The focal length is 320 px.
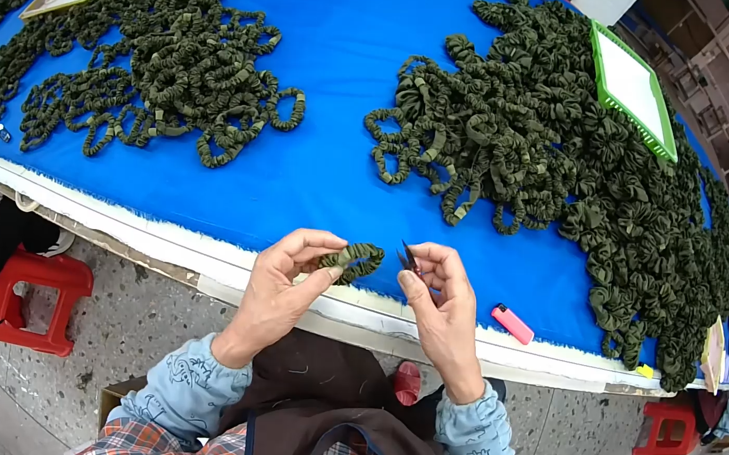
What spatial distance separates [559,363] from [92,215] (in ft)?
2.396

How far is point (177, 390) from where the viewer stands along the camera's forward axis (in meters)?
0.252

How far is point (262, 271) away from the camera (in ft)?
0.877

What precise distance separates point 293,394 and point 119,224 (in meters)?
0.368

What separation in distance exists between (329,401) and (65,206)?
1.748 ft

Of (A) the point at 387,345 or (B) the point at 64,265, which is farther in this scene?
(B) the point at 64,265

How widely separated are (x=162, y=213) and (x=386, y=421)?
1.197ft

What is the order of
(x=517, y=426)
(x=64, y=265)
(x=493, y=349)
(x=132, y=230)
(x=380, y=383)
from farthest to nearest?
(x=517, y=426)
(x=64, y=265)
(x=380, y=383)
(x=493, y=349)
(x=132, y=230)

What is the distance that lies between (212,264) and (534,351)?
462 mm

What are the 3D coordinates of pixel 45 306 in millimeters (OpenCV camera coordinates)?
(-1418, 329, 852)

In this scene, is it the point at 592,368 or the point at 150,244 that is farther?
the point at 592,368

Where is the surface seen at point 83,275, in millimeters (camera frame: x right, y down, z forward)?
(-1111, 171, 894)

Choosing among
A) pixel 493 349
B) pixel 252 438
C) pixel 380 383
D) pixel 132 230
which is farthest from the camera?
pixel 380 383

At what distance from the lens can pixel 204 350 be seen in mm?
259

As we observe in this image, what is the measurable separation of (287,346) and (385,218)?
27.8 cm

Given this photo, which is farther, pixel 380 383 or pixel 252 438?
pixel 380 383

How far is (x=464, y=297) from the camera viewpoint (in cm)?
27.7

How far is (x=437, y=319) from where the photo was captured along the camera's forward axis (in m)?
0.274

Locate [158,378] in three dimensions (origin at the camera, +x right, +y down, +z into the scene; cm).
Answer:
(-21.9, 16.1, 26.1)

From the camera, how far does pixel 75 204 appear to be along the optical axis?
32.4 cm

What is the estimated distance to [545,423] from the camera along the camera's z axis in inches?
46.92

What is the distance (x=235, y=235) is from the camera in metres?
0.367

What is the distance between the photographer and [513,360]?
389 mm
